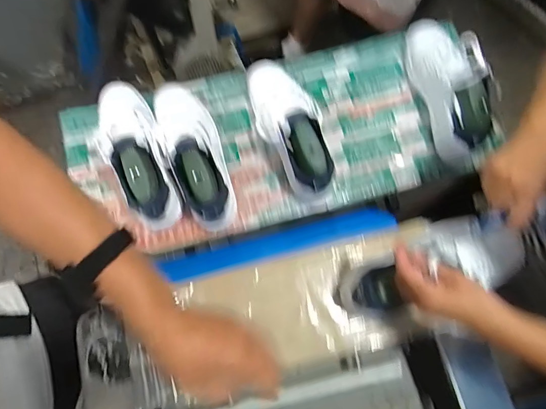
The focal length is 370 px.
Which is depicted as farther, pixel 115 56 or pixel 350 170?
pixel 115 56

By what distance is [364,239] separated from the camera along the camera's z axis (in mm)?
604

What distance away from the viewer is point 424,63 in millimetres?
685

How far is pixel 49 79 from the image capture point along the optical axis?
1.452 meters

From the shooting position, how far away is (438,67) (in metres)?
0.660

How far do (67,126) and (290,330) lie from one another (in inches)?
22.14

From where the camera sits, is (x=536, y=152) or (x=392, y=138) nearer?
(x=536, y=152)

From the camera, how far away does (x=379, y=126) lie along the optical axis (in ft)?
2.390

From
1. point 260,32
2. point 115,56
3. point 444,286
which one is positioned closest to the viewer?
point 444,286

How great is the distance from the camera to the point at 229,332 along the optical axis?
39.3 cm

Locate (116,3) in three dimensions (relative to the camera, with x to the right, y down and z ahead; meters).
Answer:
(-0.350, -0.450, 0.834)

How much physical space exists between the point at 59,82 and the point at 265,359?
1427mm

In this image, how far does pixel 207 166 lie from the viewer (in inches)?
23.31

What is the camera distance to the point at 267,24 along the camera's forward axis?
1463 millimetres

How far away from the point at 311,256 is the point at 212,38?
0.771m

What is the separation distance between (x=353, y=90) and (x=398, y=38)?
5.78 inches

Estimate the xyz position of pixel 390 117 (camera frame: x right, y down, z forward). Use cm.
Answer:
(23.1, -17.1, 73.2)

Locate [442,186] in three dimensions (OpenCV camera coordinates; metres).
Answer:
(0.399, -0.043, 0.878)

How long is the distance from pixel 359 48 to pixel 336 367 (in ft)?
2.029

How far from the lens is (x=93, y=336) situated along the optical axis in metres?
0.553

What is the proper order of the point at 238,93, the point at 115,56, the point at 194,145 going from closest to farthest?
the point at 194,145
the point at 238,93
the point at 115,56

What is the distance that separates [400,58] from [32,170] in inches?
27.77

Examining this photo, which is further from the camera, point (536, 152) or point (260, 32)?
point (260, 32)
